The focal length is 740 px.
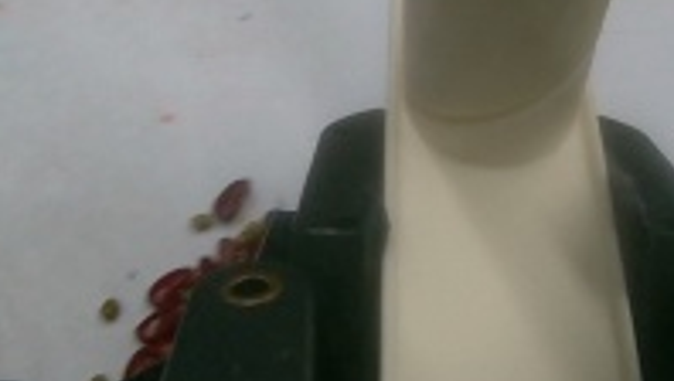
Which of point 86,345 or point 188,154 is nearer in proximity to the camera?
point 86,345

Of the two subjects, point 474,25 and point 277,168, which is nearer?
point 474,25

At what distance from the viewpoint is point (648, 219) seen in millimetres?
79

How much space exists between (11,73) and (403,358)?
0.659ft

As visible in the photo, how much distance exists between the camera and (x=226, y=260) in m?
0.21

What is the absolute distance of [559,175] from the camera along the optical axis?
0.09 meters

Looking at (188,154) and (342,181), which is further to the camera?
(188,154)

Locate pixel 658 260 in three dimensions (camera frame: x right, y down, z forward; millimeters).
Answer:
(34, 7, 76)

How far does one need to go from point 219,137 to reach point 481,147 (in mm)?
161

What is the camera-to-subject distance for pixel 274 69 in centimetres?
27.0

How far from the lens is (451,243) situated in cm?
8.6

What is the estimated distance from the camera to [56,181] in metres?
0.22

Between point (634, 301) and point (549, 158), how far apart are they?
2.1cm

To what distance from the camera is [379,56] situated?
0.29 meters

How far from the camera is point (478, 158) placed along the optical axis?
9.2cm

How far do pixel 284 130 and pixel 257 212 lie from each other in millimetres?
37

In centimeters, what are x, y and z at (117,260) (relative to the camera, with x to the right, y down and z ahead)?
(-5.8, 1.8, 20.7)

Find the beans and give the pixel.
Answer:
(192, 273)
